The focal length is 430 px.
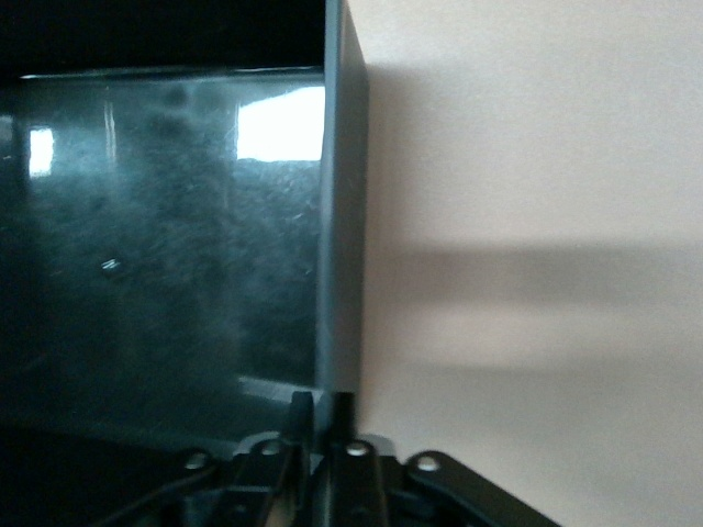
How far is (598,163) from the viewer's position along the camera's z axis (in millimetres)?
196

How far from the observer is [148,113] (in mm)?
243

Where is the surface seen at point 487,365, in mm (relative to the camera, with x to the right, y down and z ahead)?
(71, 53, 226)

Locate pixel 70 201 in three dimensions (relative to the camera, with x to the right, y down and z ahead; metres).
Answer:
(-0.176, -0.040, 0.261)

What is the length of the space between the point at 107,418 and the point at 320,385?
0.684ft

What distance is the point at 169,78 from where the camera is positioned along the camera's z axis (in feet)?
0.777

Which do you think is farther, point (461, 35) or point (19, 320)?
point (19, 320)

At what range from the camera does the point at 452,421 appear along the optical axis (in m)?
0.236

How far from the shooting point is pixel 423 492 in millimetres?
103

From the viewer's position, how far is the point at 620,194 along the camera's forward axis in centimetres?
19.6

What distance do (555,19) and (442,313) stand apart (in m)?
0.147

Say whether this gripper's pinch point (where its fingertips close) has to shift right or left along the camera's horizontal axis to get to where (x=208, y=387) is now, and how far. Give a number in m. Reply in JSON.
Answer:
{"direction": "left", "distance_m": 0.077}

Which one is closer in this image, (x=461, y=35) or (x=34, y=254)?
(x=461, y=35)

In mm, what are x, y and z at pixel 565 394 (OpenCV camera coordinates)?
(110, 68, 220)

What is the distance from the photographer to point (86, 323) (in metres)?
0.268

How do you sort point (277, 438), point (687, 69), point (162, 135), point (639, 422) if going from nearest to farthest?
1. point (277, 438)
2. point (687, 69)
3. point (639, 422)
4. point (162, 135)

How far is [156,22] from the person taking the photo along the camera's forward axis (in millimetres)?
178

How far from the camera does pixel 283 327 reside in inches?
9.50

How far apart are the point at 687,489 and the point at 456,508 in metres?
0.202

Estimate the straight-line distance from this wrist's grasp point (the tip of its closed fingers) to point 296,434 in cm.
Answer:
3.9

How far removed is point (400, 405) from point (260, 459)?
141 millimetres

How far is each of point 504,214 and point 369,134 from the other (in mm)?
78

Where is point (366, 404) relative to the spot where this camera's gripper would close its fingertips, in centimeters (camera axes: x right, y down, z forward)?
(1.8, 2.0, 8.0)

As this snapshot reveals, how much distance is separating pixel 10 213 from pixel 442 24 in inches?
11.16

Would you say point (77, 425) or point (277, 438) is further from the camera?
point (77, 425)

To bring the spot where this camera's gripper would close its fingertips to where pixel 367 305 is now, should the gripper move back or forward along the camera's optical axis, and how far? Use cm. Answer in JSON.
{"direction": "forward", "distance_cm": 6.8}

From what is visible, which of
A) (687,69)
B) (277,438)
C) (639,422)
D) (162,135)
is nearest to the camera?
(277,438)
